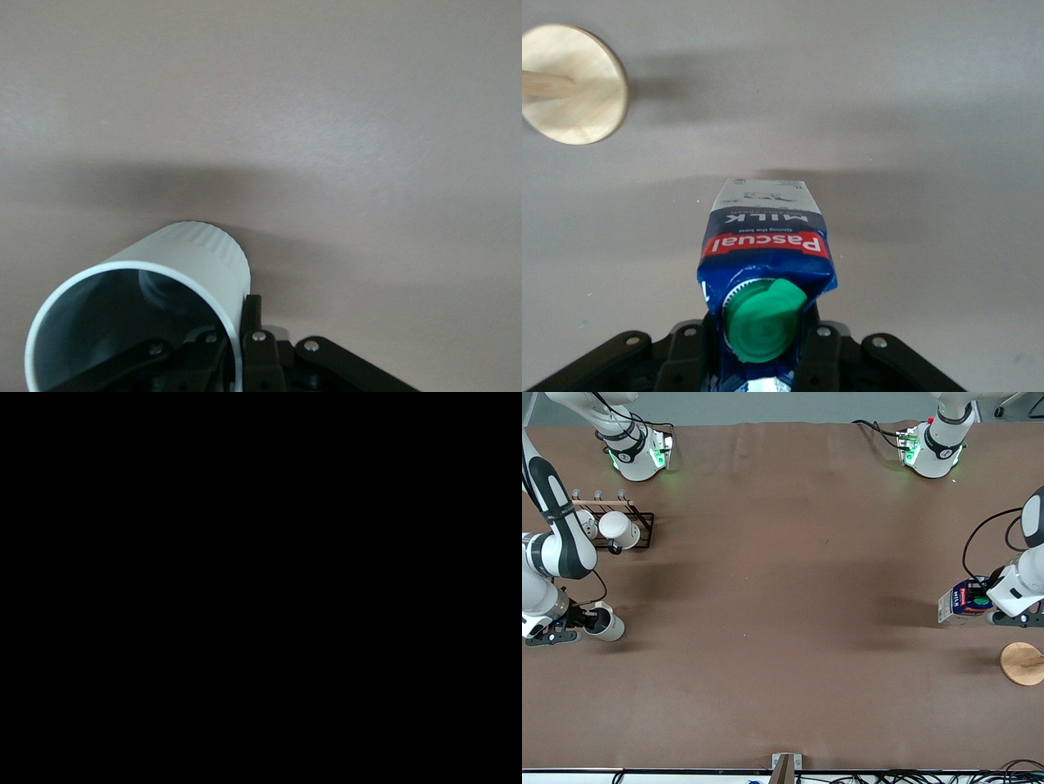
Input: How far from the camera would you say the carton seen at (765,258) is?
[A] 12.6 cm
[B] 6.4 cm
Output: A
Input: How far from the camera would you say pixel (856,90) is?
[A] 147.0 cm
[B] 35.4 cm
[C] 17.4 cm
[D] 72.1 cm
Output: B
Input: How far from the camera would you say pixel (1019,255) is?
[A] 41.0 cm
[B] 25.6 cm
Output: A
